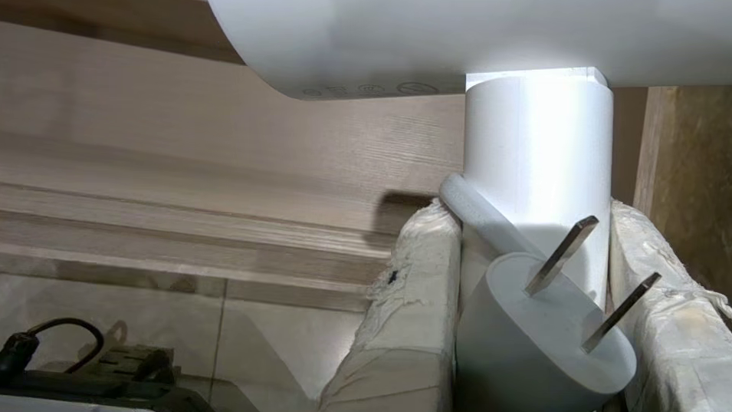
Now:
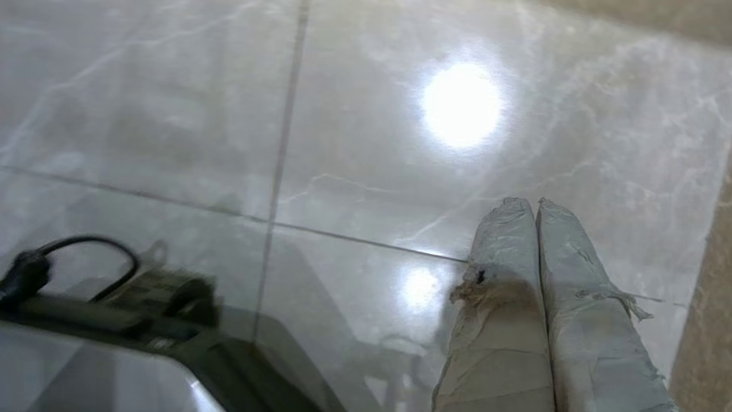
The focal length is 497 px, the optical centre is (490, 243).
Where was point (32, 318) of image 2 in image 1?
[22, 389]
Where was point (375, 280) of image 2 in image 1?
[318, 339]
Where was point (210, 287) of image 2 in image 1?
[168, 359]
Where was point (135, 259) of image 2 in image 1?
[100, 339]
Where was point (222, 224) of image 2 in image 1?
[178, 302]
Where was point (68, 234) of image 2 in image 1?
[28, 324]
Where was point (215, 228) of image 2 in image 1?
[171, 306]
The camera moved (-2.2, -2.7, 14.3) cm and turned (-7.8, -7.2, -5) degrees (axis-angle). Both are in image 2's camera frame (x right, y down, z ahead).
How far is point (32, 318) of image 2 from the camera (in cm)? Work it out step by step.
In image 1: (22, 389)
Lens distortion: small
Corrected for the turn = (22, 389) rotated by (7.8, 7.2, 5) degrees = (130, 274)
Shift in x = 130 − 32 = 98 px
Pixels from centre = 130 − 490 = -360 px
Depth = (focal length × move right − pixels from centre × move ahead) / shift = (497 × (-2.2) − (-360) × 14.3) / 98 = (-1093.4 − (-5148)) / 98 = 4054.6 / 98 = 41.4 cm
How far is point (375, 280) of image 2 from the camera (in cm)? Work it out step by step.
In image 1: (318, 339)
Lens distortion: small
Corrected for the turn = (318, 339) rotated by (7.8, 7.2, 5) degrees = (383, 256)
Shift in y = 256 − 280 = -24 px
Pixels from centre = 256 − 243 = 13 px
Depth = (focal length × move down − pixels from centre × move ahead) / shift = (497 × (-2.7) − 13 × 14.3) / (-24) = (-1341.9 − 185.9) / (-24) = -1527.8 / (-24) = 63.7 cm
